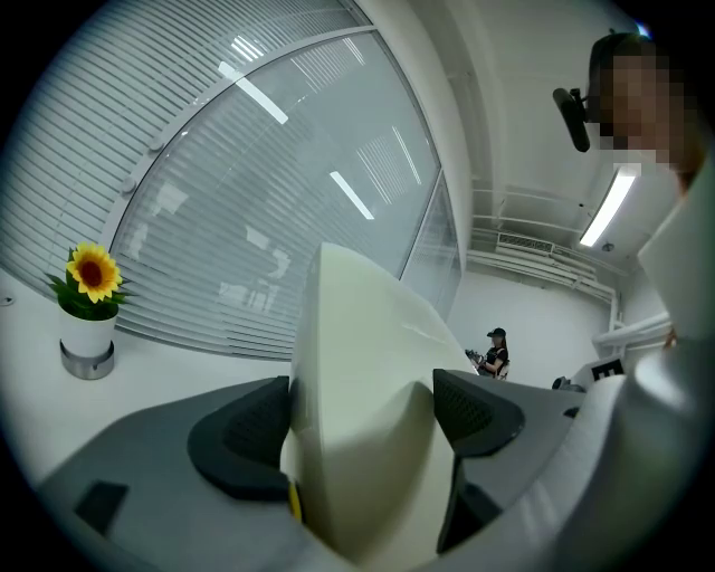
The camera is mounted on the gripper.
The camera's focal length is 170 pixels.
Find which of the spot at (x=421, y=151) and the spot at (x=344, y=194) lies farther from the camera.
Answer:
spot at (x=421, y=151)
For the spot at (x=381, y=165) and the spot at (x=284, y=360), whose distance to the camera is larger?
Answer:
spot at (x=381, y=165)
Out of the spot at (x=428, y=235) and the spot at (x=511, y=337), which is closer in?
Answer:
spot at (x=428, y=235)
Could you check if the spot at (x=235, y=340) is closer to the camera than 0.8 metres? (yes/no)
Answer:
yes
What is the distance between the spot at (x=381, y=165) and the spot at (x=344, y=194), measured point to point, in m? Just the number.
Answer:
0.280
